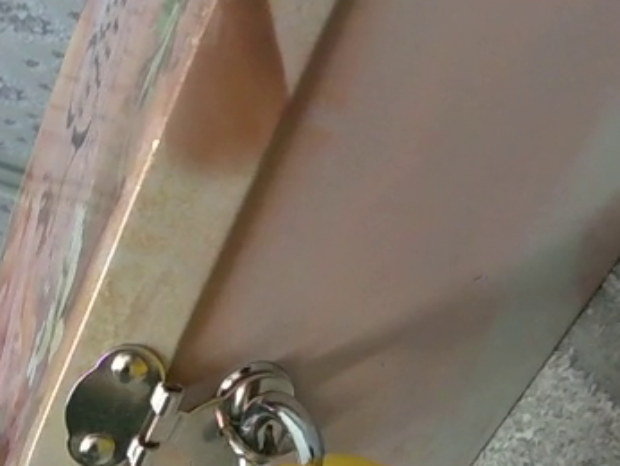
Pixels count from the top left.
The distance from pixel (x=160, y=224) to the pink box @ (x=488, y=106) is 48 millimetres.
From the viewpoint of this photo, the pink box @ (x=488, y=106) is 98 millimetres away.
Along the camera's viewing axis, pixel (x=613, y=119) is 107 millimetres out.
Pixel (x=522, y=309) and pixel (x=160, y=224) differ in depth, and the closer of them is pixel (x=160, y=224).
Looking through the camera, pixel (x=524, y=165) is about 105 millimetres away.
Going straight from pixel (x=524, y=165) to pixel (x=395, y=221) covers 22 millimetres.
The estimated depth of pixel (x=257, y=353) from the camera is 104 millimetres.
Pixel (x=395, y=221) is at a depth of 102 millimetres.
